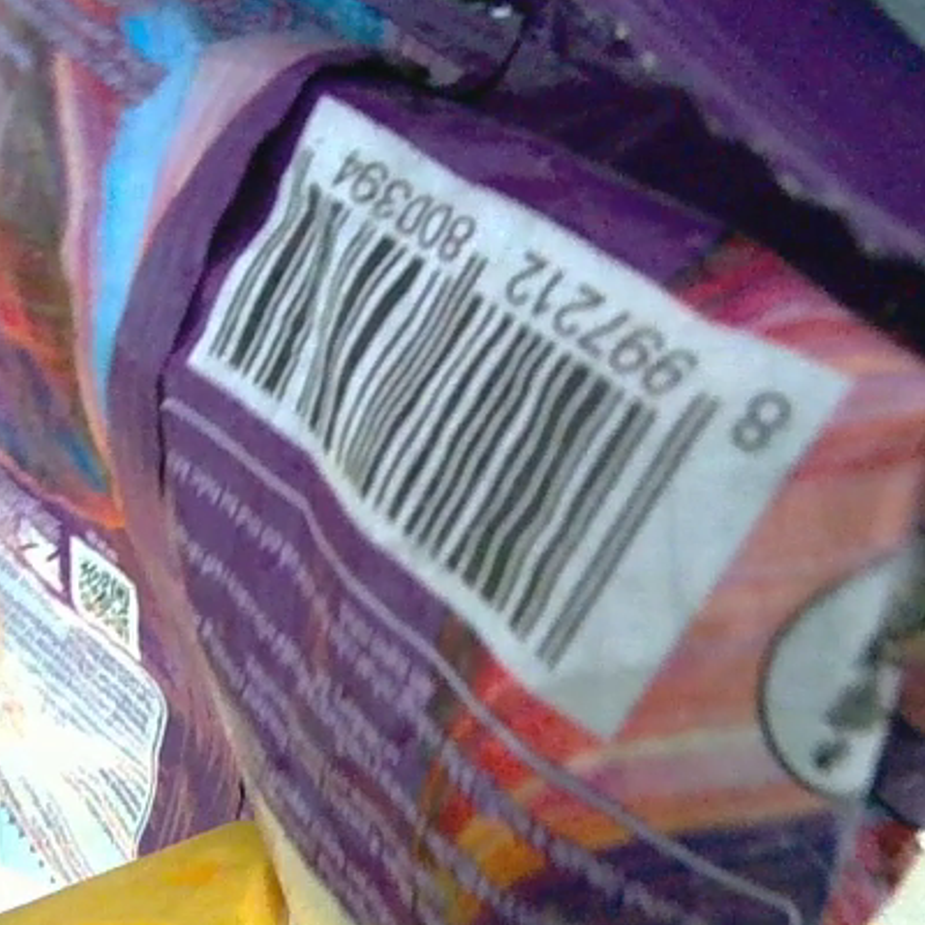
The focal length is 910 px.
Would you say the white label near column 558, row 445 is narrower than 4.9 cm?
1) Yes
2) No
1
how far and which way, in camera directions (left/right, up/down, forward/back), is the packet near column 604, row 588 from the white label near column 558, row 445?
0.2 cm right, 0.8 cm down, 0.1 cm back.
